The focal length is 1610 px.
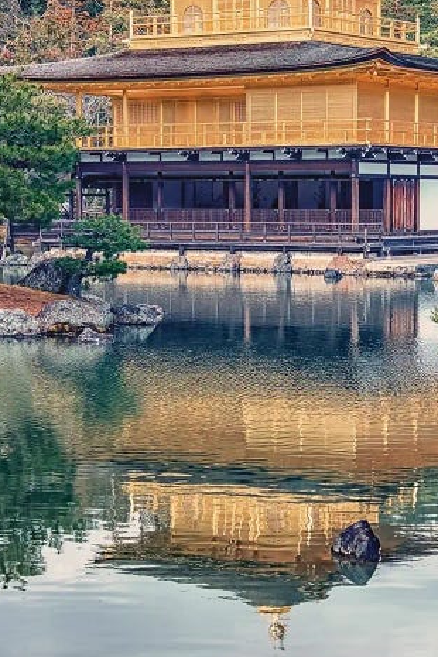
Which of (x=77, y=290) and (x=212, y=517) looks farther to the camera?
(x=77, y=290)

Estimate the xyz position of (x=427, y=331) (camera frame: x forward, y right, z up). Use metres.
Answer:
(37.22, 4.84, -0.07)

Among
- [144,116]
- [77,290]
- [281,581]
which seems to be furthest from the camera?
[144,116]

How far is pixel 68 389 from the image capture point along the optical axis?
28.7 m

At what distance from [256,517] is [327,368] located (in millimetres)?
12331

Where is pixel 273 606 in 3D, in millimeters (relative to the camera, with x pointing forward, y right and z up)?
(15808, 533, -2713)

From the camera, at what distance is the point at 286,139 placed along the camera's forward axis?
56513 millimetres

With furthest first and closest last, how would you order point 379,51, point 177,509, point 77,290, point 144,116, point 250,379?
point 144,116 → point 379,51 → point 77,290 → point 250,379 → point 177,509

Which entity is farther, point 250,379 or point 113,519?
point 250,379

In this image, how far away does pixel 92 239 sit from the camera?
39.2 meters

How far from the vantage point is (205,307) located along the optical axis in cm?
4218

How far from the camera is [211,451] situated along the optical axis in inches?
899

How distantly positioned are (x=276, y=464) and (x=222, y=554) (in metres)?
4.45

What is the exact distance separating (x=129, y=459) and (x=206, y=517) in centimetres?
358

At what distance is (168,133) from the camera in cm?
6097

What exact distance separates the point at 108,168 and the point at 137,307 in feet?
78.6

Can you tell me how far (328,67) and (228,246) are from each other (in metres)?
7.30

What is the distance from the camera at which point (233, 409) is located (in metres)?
26.5

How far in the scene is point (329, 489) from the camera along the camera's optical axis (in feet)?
67.2

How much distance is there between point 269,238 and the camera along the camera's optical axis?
56.5m

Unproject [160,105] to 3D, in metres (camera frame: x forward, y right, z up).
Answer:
(62.58, -2.30, 8.72)

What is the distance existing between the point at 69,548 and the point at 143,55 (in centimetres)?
4711
